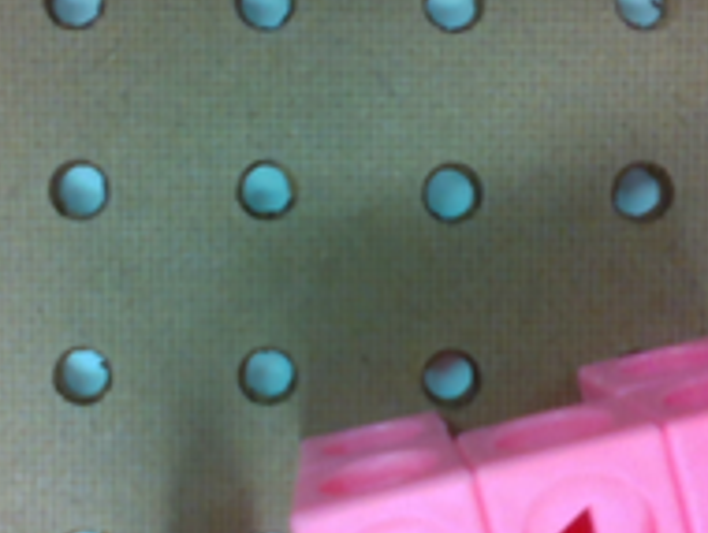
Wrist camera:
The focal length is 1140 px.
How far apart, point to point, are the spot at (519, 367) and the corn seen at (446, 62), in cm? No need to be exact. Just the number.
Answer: not found
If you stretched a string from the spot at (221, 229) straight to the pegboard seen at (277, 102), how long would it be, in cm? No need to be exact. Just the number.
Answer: 2
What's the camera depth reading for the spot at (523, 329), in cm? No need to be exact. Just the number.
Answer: 16
